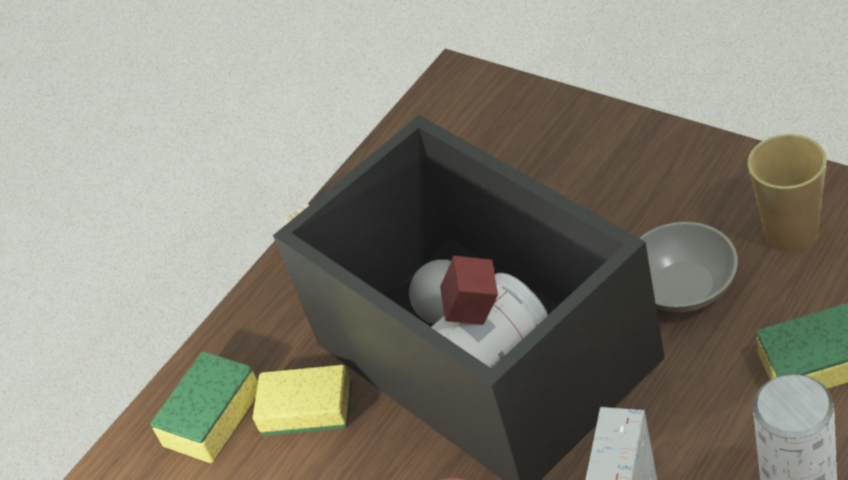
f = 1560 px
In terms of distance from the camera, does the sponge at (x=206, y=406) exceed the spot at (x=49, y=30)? no
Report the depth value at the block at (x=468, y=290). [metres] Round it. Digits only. 1.4
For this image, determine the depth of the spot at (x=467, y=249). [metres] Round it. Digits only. 1.7
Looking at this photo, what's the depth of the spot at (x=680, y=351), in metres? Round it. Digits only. 1.5
